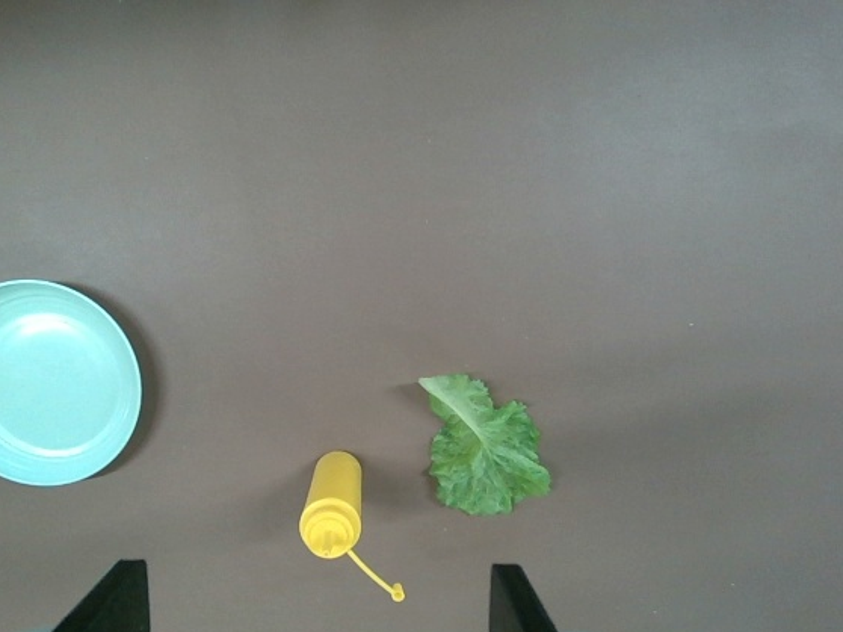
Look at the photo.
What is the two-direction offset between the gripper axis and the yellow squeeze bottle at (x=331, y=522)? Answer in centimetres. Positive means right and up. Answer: -1.1, -9.0
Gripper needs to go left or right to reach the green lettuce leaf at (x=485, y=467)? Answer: right
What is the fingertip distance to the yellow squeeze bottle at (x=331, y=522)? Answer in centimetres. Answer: 28.3
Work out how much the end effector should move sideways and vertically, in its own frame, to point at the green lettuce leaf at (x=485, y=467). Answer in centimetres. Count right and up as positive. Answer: 13.4, -8.7
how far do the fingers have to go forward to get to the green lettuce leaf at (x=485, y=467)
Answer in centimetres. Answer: 39.8
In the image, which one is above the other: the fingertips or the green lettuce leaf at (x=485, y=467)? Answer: the green lettuce leaf at (x=485, y=467)
